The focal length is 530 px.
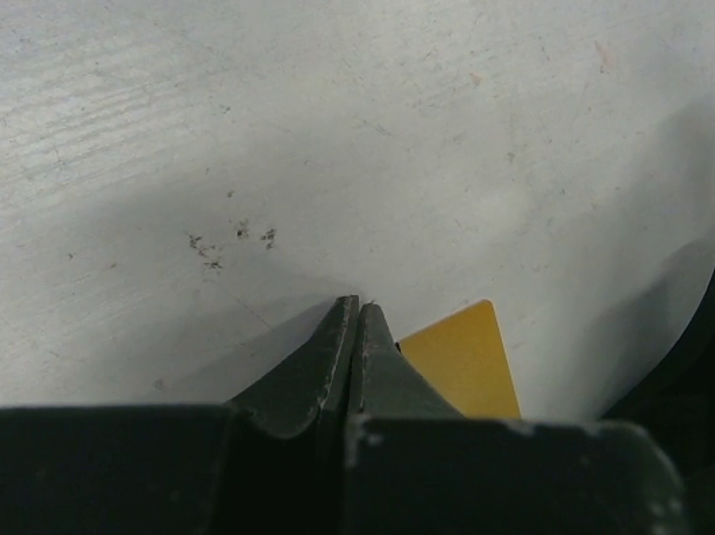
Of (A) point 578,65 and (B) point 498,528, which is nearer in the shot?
(B) point 498,528

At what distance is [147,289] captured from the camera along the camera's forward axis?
13.3 centimetres

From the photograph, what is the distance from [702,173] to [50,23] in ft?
0.732

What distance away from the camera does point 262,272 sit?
0.143m

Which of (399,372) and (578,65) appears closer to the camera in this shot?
(399,372)

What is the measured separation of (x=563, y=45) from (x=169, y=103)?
0.411 ft

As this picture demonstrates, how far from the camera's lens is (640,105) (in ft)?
0.611

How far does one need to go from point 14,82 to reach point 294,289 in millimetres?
80

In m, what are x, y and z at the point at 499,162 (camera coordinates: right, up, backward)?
(0.045, 0.034, -0.167)

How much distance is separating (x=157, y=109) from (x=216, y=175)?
21 millimetres

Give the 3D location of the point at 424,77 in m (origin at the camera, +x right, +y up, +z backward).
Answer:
(0.020, 0.056, -0.153)

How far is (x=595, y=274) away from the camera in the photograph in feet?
0.618

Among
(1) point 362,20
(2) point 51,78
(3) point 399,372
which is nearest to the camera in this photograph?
(3) point 399,372

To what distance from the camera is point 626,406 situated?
192 mm

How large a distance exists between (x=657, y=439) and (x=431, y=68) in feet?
0.498

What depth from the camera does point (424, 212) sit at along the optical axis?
0.159 metres

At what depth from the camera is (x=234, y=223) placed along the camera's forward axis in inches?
5.45

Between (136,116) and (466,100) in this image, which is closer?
(136,116)

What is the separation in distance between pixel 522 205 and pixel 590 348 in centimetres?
6.2

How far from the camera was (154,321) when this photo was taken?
0.441 feet

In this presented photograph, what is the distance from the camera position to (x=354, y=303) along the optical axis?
0.142m

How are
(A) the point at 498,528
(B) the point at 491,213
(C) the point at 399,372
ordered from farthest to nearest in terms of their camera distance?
1. (B) the point at 491,213
2. (C) the point at 399,372
3. (A) the point at 498,528

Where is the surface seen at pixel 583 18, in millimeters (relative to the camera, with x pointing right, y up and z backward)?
(76, 84, -172)
